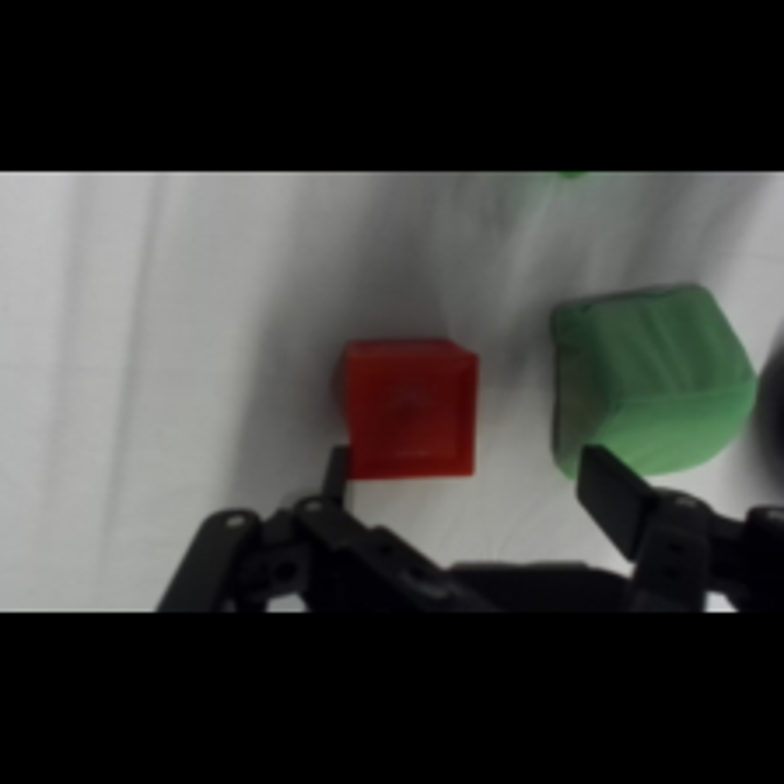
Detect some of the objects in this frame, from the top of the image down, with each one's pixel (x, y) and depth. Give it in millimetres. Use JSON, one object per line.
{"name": "green object", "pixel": [659, 379], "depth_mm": 192}
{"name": "red plastic cube", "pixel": [411, 404], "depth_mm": 177}

